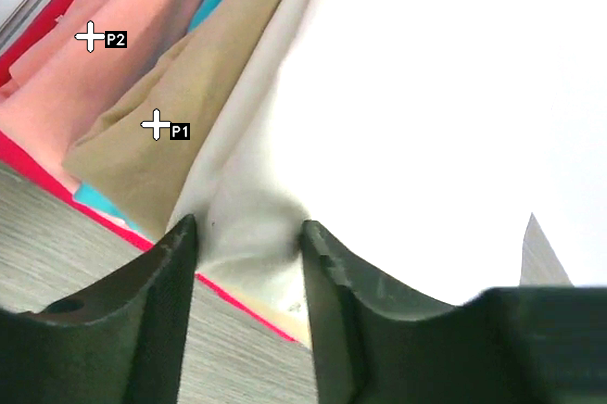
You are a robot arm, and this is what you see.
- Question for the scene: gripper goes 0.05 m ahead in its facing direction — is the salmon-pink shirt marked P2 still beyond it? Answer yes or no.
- Yes.
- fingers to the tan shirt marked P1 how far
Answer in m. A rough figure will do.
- Approx. 0.05 m.
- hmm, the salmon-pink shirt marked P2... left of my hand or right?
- Left.
